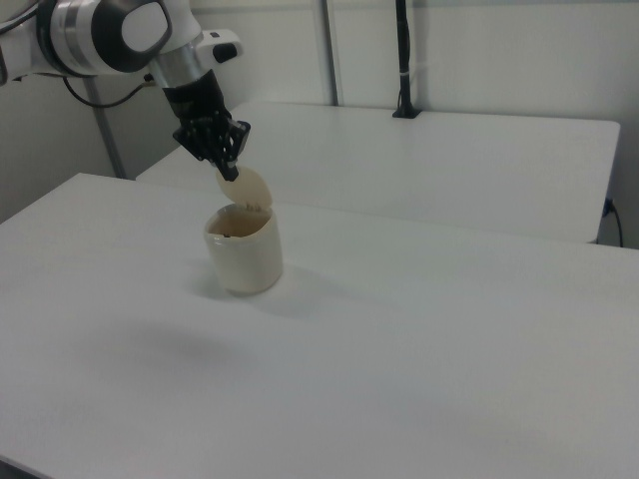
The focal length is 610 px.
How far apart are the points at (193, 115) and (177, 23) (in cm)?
12.7
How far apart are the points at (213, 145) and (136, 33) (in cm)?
22.9
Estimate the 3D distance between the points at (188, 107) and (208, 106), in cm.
2.8
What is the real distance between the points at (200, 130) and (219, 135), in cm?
3.0
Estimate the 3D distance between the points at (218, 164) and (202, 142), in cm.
4.6
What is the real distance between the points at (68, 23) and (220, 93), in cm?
22.6
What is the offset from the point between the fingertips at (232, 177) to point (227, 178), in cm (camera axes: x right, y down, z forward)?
-0.7, 0.2, -0.7
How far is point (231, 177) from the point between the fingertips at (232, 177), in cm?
1.6
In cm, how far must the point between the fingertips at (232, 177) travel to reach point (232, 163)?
3.5
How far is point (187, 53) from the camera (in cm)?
79.9
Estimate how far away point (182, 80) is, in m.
0.815
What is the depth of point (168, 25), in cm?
74.6
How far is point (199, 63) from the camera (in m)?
0.815
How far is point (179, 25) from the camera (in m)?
0.782
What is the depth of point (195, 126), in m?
0.895
